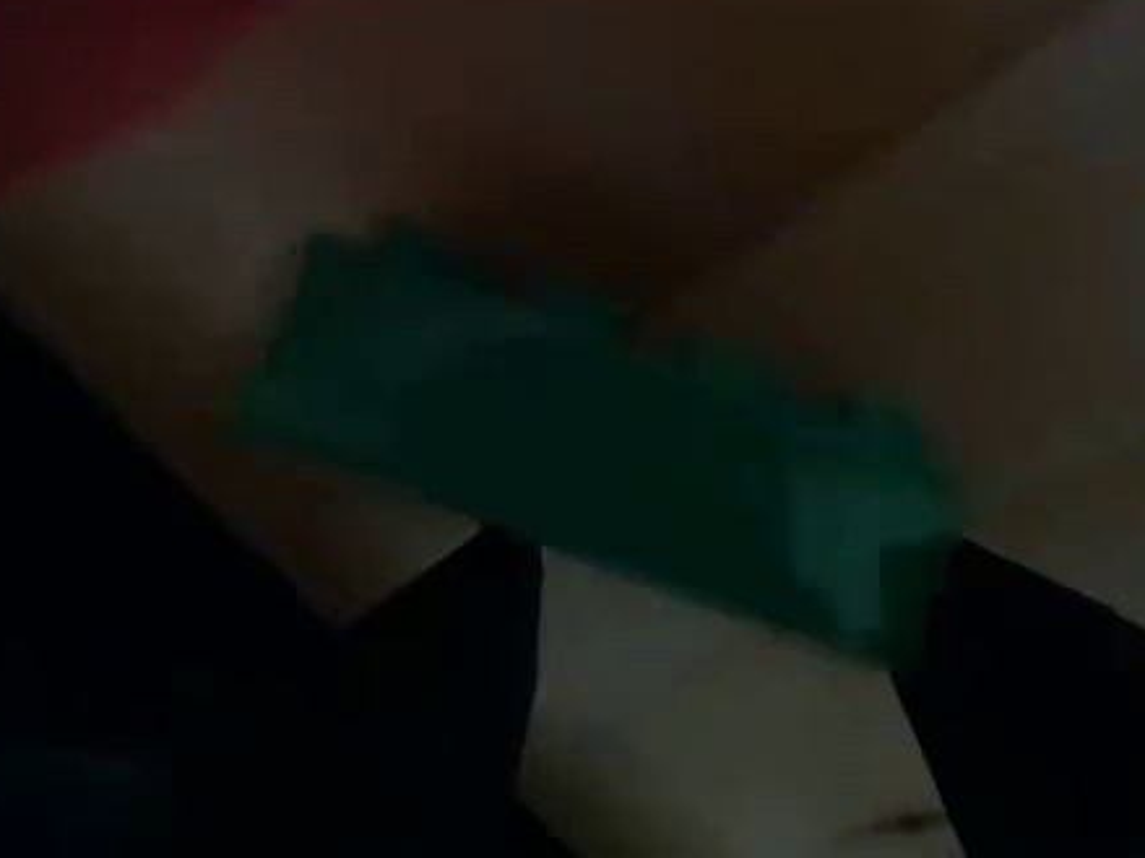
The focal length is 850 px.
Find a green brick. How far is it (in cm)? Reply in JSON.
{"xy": [607, 453], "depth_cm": 8.7}
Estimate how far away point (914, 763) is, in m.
0.13
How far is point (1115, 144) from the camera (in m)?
0.09
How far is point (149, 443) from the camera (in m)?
0.13
